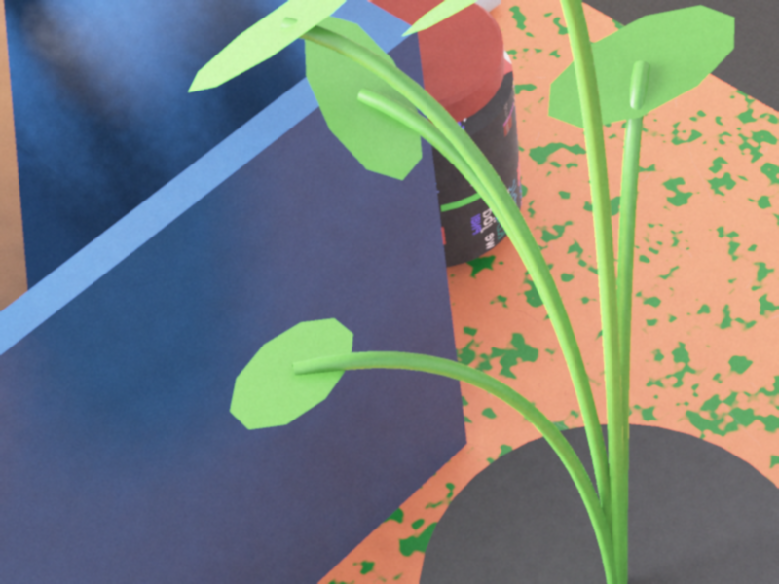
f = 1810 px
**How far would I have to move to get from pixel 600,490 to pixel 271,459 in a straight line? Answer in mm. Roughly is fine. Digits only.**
148

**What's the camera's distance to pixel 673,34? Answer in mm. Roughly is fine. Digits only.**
436

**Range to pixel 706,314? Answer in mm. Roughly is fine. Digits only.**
747

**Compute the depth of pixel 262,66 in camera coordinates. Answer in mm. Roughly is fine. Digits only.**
614

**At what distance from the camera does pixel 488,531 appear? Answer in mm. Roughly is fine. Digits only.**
562

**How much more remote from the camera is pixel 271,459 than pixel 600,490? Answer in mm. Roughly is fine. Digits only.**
110

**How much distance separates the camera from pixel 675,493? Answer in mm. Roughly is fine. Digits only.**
564

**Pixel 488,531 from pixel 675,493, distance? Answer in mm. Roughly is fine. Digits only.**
60

